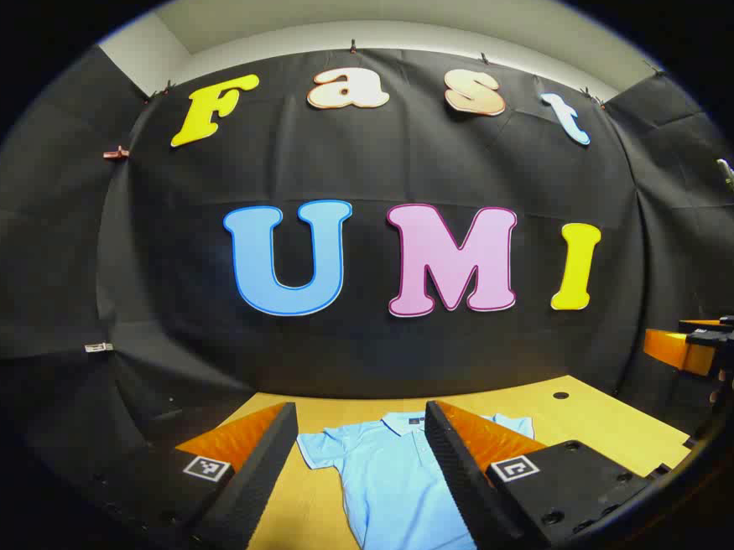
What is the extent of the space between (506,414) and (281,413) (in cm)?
68.2

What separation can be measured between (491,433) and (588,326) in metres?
0.922

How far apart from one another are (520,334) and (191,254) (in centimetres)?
98.1

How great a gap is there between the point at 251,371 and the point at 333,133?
81.3cm

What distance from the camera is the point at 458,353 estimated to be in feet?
2.254

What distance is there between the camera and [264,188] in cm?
63.6

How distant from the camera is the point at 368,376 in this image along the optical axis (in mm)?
703

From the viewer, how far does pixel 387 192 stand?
649 mm

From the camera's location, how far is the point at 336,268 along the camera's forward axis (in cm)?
65.5

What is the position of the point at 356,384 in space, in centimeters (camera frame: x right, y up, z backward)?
(-2.8, -35.4, -70.7)

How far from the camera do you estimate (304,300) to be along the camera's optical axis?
66.1 cm

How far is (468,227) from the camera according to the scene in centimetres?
65.2

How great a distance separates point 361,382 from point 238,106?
3.495 ft

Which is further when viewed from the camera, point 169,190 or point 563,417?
point 169,190

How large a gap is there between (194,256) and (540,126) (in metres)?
1.219

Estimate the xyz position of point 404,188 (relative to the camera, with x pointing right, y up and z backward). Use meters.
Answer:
(0.097, 0.253, -0.650)

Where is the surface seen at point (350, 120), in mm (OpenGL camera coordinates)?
(-45, 503, -649)

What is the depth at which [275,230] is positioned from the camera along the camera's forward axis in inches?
25.31

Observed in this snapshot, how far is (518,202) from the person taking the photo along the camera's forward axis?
2.166 ft

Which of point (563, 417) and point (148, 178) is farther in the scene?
point (148, 178)
